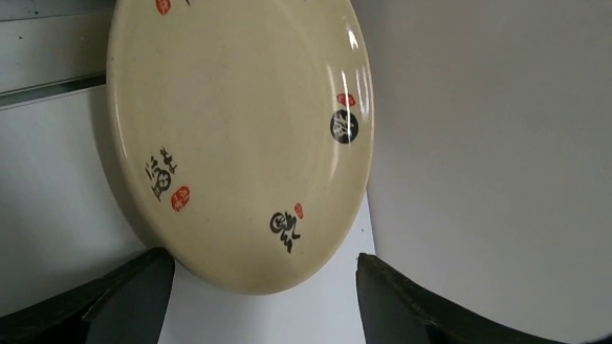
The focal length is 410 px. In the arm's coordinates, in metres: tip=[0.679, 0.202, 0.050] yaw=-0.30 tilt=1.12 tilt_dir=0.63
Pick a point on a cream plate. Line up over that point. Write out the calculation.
Cream plate: at (240, 85)
Spot straight below the gripper: (223, 255)
Gap right in the picture ≈ 0.013 m
Gap up in the picture ≈ 0.068 m
Picture right, in the arm's axes = (cos(yaw), sin(yaw)) = (cos(-0.30), sin(-0.30)) = (0.955, -0.296)
Picture up, in the arm's axes = (-sin(yaw), cos(yaw)) = (0.296, 0.955)
Move = gap right * picture right + gap up * picture up = 0.013 * (0.955, -0.296) + 0.068 * (0.296, 0.955) = (0.033, 0.061) m
Goal = tip + move = (0.679, 0.202) + (0.033, 0.061) = (0.712, 0.263) m
Distance to move = sqrt(0.033^2 + 0.061^2) = 0.069 m
Lined up before the move (within 0.02 m)? 0.069 >= 0.02, so no
